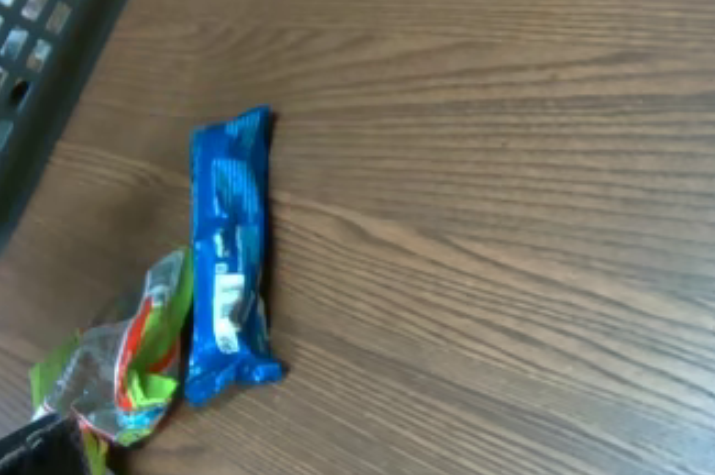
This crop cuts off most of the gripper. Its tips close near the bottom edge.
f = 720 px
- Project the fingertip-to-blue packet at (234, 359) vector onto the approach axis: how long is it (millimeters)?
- 256 mm
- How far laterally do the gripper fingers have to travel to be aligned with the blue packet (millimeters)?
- Left: 110 mm
